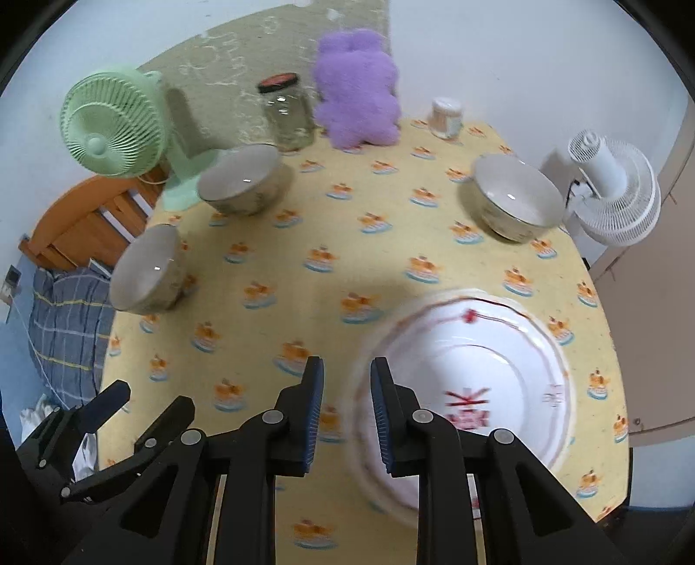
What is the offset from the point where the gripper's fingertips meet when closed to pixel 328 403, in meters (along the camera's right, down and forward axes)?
(-0.017, 0.059, 0.102)

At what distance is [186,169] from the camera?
394 mm

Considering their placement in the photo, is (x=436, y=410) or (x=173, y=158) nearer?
(x=436, y=410)

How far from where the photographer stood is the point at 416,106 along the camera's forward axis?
1.381 ft

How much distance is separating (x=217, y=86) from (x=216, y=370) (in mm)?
498

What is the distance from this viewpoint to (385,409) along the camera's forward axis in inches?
3.16

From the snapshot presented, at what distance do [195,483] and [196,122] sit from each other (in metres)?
0.607

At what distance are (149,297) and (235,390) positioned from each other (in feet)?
0.449

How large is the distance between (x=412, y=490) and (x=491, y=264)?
24.7 cm

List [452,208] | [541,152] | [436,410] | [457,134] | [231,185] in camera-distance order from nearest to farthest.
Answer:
[436,410] < [452,208] < [231,185] < [457,134] < [541,152]

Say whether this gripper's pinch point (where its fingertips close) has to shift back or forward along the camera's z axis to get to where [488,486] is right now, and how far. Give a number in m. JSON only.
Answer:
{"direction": "back", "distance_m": 0.079}

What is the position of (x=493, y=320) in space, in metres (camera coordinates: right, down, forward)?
(0.122, 0.018, 0.198)

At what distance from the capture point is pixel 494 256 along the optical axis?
0.279 m

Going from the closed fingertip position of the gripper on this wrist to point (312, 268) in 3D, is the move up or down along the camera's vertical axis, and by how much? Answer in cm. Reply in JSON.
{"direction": "up", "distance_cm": 7.0}

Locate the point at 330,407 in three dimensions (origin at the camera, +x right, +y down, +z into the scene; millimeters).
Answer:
(-14, 99, 229)

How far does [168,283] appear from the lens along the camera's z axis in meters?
0.249

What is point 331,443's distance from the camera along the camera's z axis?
0.700ft

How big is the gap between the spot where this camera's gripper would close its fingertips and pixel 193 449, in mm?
84

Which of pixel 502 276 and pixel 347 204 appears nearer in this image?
pixel 502 276

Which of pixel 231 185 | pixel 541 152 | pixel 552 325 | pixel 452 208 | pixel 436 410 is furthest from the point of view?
pixel 541 152

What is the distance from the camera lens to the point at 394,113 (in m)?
0.349

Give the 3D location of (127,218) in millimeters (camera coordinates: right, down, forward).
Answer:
(-623, -228, 551)

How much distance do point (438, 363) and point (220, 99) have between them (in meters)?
0.568

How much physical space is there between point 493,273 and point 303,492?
0.977 feet

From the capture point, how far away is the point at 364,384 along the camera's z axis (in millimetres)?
197

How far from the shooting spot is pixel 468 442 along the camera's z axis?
0.065 metres

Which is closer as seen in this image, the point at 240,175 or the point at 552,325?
the point at 552,325
